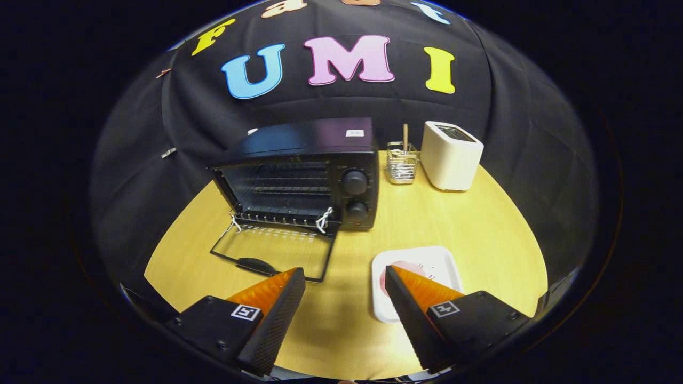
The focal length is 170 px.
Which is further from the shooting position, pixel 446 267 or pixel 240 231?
pixel 240 231

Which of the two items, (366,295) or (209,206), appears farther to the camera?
(209,206)

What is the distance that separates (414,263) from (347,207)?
16.8cm

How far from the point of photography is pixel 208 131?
24.71 inches

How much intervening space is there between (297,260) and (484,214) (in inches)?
18.01

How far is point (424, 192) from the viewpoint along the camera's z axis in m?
0.43

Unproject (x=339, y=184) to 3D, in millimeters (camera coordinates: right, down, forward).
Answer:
(-10, -26, 273)

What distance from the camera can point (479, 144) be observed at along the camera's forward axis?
0.33 meters

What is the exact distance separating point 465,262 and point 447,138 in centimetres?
32.4

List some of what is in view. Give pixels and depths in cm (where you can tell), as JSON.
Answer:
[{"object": "wire holder", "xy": [401, 166]}, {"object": "white tray", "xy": [437, 263], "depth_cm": 26.8}, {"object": "pale wooden desk", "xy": [469, 224], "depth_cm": 32.8}, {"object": "white toaster", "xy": [451, 156], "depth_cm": 36.1}, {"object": "toaster oven", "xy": [304, 170]}, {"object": "food", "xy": [398, 269]}]

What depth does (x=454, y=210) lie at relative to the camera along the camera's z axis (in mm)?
367

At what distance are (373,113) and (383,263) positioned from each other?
2.196ft

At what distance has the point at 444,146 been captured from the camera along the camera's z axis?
0.36 meters

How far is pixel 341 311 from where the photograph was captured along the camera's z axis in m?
0.22

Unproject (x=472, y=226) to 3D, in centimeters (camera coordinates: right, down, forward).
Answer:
(29.1, 7.4, 32.1)

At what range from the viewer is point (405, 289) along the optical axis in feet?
0.32

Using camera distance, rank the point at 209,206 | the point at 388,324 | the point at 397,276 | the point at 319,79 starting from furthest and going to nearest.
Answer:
the point at 319,79, the point at 209,206, the point at 388,324, the point at 397,276

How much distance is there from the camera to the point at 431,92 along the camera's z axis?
1.855 feet
